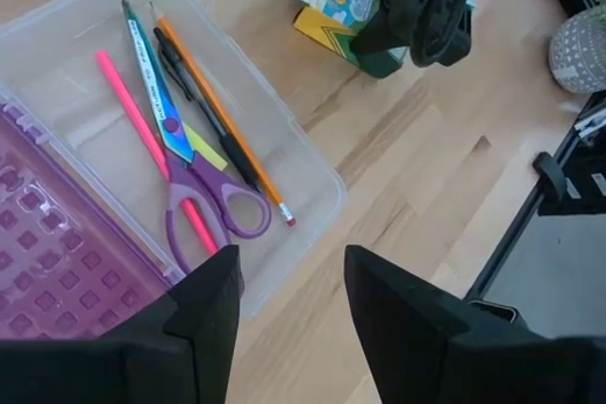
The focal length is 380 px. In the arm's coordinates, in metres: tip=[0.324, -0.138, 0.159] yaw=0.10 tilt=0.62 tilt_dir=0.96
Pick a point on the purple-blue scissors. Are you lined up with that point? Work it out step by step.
Purple-blue scissors: pixel (199, 182)
Spot straight below the gripper: (178, 250)
Error right in the picture ≈ 0.011 m
Error up in the picture ≈ 0.044 m
Picture right, in the arm's axes = (cos(yaw), sin(yaw)) = (cos(0.10), sin(0.10)) = (0.995, 0.100)
Picture up, in the arm's axes = (-sin(yaw), cos(yaw)) = (-0.100, 0.995)
Move = error right × picture right + error up × picture up = 0.011 × (0.995, 0.100) + 0.044 × (-0.100, 0.995) = (0.007, 0.045) m
Goal = tip + move = (0.324, -0.138) + (0.007, 0.045) = (0.331, -0.093) m
Length of the move = √(0.007² + 0.045²) = 0.046 m
Lined up (within 0.02 m)? 0.046 ≥ 0.02, so no
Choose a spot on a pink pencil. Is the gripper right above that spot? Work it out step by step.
Pink pencil: pixel (108, 68)
Spot straight below the gripper: (178, 250)
Error right in the picture ≈ -0.046 m
Error up in the picture ≈ 0.118 m
Picture right, in the arm's axes = (cos(yaw), sin(yaw)) = (cos(0.10), sin(0.10)) = (0.995, 0.100)
Picture up, in the arm's axes = (-sin(yaw), cos(yaw)) = (-0.100, 0.995)
Move = error right × picture right + error up × picture up = -0.046 × (0.995, 0.100) + 0.118 × (-0.100, 0.995) = (-0.058, 0.113) m
Goal = tip + move = (0.324, -0.138) + (-0.058, 0.113) = (0.266, -0.025) m
Length of the move = √((-0.058)² + 0.113²) = 0.127 m
Lined up (within 0.02 m)? 0.127 ≥ 0.02, so no
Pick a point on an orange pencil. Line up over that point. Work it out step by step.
Orange pencil: pixel (162, 21)
Spot straight below the gripper: (178, 250)
Error right in the picture ≈ -0.013 m
Error up in the picture ≈ 0.159 m
Picture right, in the arm's axes = (cos(yaw), sin(yaw)) = (cos(0.10), sin(0.10)) = (0.995, 0.100)
Picture up, in the arm's axes = (-sin(yaw), cos(yaw)) = (-0.100, 0.995)
Move = error right × picture right + error up × picture up = -0.013 × (0.995, 0.100) + 0.159 × (-0.100, 0.995) = (-0.029, 0.157) m
Goal = tip + move = (0.324, -0.138) + (-0.029, 0.157) = (0.295, 0.019) m
Length of the move = √((-0.029)² + 0.157²) = 0.160 m
Lined up already (within 0.02 m)? 0.160 ≥ 0.02, so no
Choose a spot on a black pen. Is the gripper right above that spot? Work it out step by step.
Black pen: pixel (172, 62)
Spot straight below the gripper: (178, 250)
Error right in the picture ≈ -0.005 m
Error up in the picture ≈ 0.129 m
Picture right, in the arm's axes = (cos(yaw), sin(yaw)) = (cos(0.10), sin(0.10)) = (0.995, 0.100)
Picture up, in the arm's axes = (-sin(yaw), cos(yaw)) = (-0.100, 0.995)
Move = error right × picture right + error up × picture up = -0.005 × (0.995, 0.100) + 0.129 × (-0.100, 0.995) = (-0.018, 0.128) m
Goal = tip + move = (0.324, -0.138) + (-0.018, 0.128) = (0.306, -0.010) m
Length of the move = √((-0.018)² + 0.128²) = 0.129 m
Lined up (within 0.02 m)? 0.129 ≥ 0.02, so no
